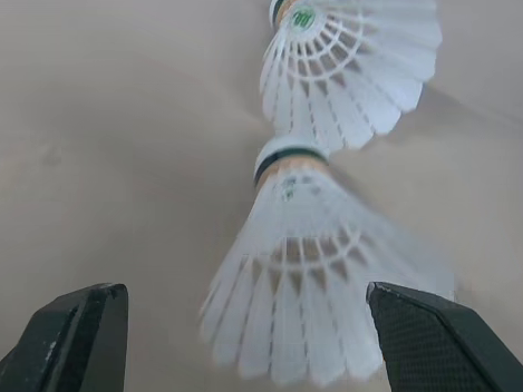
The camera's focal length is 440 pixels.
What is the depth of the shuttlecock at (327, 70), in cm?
16.4
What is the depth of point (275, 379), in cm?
12.2
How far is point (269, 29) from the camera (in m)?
0.196
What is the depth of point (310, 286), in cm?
13.6
